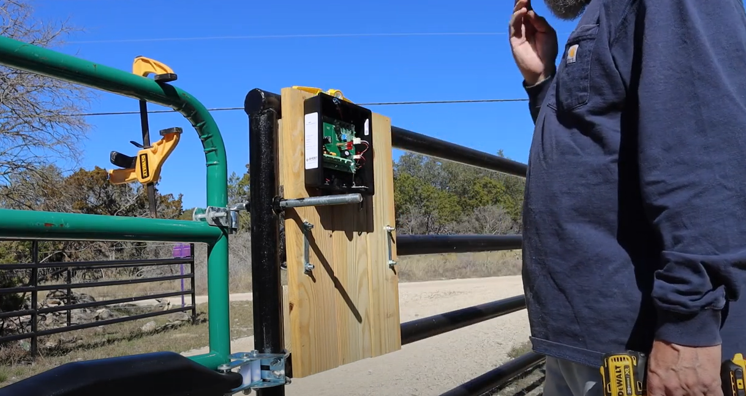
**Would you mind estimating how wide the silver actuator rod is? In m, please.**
0.02 metres.

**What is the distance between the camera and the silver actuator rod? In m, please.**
1.70 metres.

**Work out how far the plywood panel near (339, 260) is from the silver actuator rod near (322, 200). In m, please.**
0.21 metres.

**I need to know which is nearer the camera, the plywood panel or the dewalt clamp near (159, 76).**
The dewalt clamp.

